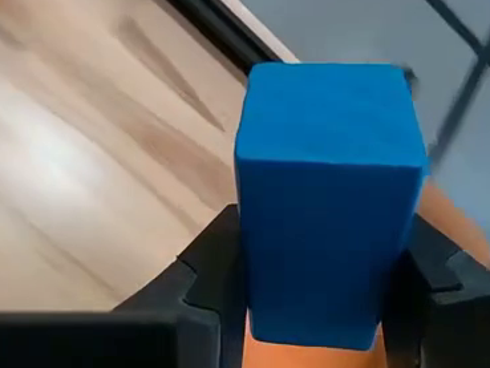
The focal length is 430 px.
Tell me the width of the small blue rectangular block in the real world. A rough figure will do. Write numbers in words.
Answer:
Three centimetres
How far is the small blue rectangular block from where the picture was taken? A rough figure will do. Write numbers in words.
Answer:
Seven centimetres
